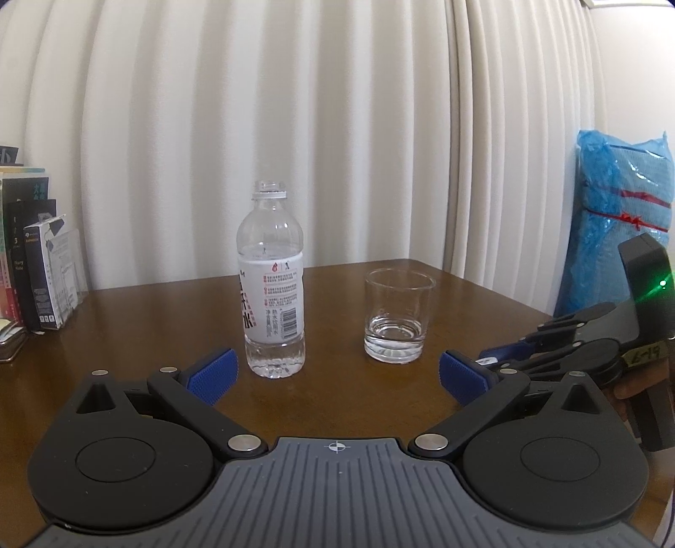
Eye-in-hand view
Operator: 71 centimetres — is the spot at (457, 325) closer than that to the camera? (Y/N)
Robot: Y
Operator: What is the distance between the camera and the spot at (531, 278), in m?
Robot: Approximately 1.025 metres
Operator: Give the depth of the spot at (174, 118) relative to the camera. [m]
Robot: Approximately 0.483 metres
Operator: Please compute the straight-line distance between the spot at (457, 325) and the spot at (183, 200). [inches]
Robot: Approximately 21.0 inches
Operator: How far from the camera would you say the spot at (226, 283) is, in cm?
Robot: Approximately 54.9 centimetres
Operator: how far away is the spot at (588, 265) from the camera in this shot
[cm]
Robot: Approximately 100.7 centimetres
